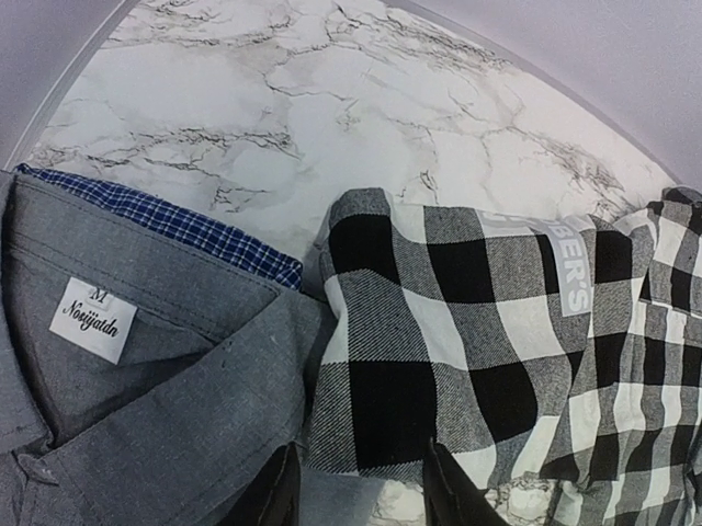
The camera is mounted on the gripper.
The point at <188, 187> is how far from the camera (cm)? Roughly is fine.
19 cm
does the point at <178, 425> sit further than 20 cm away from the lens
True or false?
false
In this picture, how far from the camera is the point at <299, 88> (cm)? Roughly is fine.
21 cm
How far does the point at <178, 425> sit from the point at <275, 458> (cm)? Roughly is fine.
5 cm
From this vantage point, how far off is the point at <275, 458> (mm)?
82 mm
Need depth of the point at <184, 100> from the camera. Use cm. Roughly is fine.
19 cm
